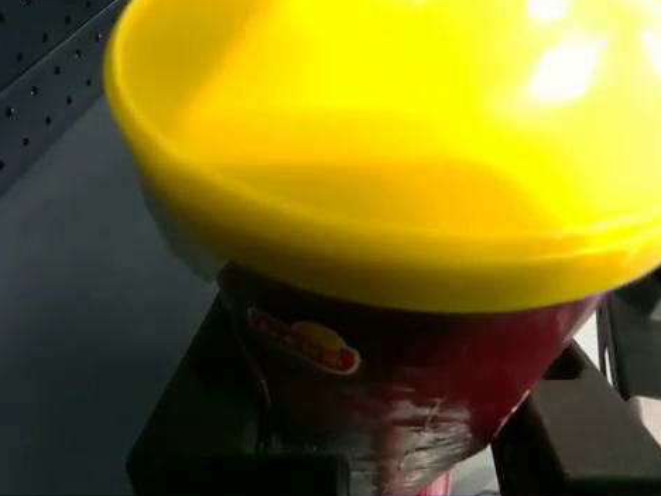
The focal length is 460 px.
Need the farther of the spot at pixel 74,304 and the spot at pixel 64,194 from the camera.
Answer: spot at pixel 64,194
Is the spot at pixel 16,272 less than 20 cm away from where the picture was taken? (Y/N)
Answer: N
Calculate the distance from the spot at pixel 95,378 to the spot at pixel 134,337. Report lengths in centimetres.
Answer: 2.7
Say how far the spot at pixel 64,194 is from the spot at pixel 177,342. Report lengths in centimetres.
Answer: 14.3
the depth at the spot at pixel 134,337 (centimetres)?
Answer: 24.8
Looking at this photo, what's the depth of the spot at pixel 163,276 (centimetres)?
Answer: 27.1
Measure how far the spot at pixel 163,276 and the spot at pixel 16,272 are from each other. Report lengths in centimetres.
Answer: 8.5
How far back from the lens is the spot at pixel 177,342 (centimetres)?
Answer: 24.7
